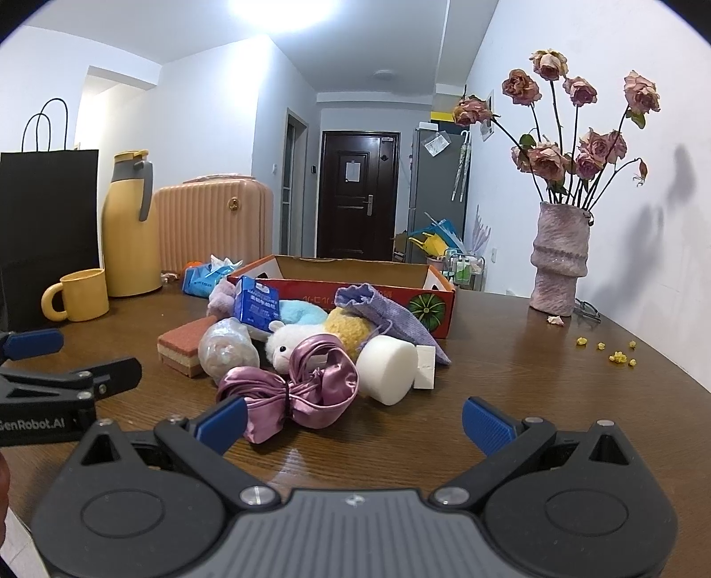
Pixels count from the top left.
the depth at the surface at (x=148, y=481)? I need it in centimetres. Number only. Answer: 5.1
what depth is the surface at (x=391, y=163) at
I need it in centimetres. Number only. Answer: 440.3
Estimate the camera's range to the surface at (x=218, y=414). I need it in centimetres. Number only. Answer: 10.4
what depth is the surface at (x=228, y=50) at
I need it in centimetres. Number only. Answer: 225.7
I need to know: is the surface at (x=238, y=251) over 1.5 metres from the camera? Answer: No.
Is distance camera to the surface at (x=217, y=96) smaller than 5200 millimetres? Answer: Yes.
